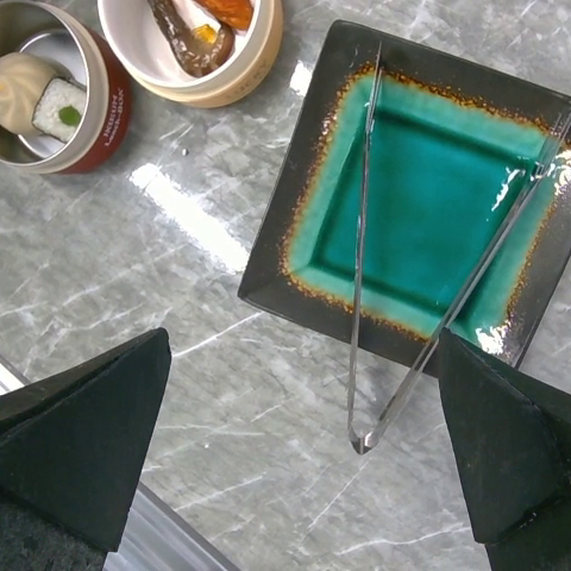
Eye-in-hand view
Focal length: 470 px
viewer distance to the teal tray at [281, 220]: 33.8 cm
fingertips to the cream bowl at [239, 74]: 22.4 cm
the teal tray at [281, 220] left or right of hand: left
the white cube at [56, 107] left/right of gripper: left
the steel-lined cup at [106, 101] left/right of gripper: left
the steel-lined cup at [106, 101] forward offset from fingertips along the approach axis: 22.2 cm
